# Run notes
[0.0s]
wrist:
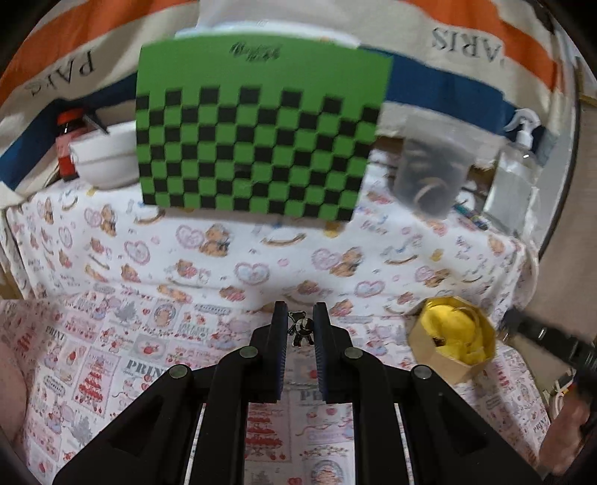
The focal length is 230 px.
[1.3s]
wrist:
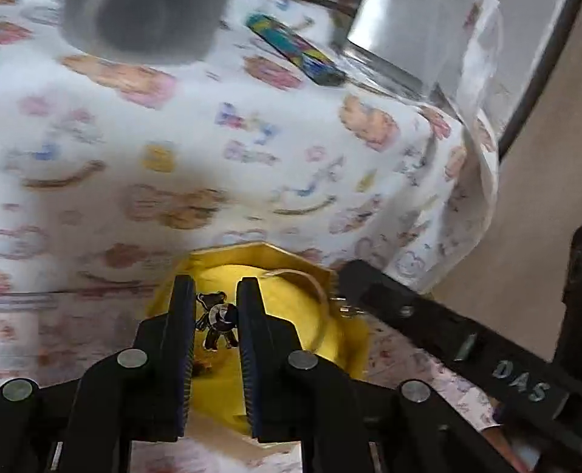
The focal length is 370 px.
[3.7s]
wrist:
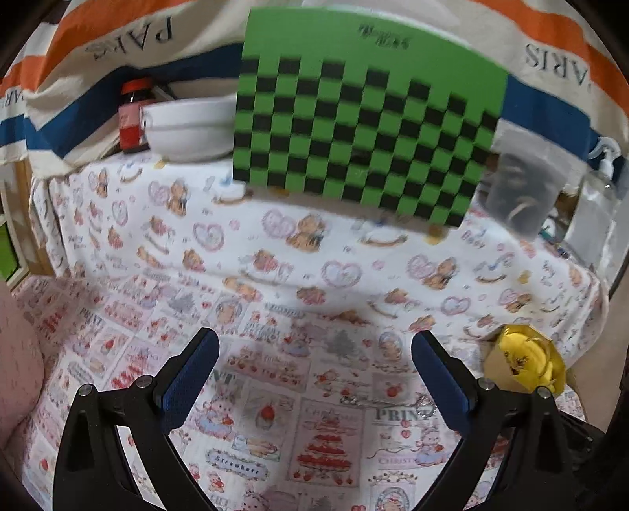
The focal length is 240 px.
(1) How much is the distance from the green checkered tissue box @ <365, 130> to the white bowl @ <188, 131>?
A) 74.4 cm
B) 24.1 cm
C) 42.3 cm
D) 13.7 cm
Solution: D)
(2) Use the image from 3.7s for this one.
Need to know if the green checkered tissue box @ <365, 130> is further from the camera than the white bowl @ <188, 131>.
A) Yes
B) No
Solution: B)
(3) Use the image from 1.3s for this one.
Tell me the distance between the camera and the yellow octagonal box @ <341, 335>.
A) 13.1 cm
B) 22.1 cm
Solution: B)
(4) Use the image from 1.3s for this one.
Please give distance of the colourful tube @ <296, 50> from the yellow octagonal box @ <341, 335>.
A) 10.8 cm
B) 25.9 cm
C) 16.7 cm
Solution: C)
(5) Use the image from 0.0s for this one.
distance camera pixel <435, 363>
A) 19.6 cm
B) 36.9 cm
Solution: A)
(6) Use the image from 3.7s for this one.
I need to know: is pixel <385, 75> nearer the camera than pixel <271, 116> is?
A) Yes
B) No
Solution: A)
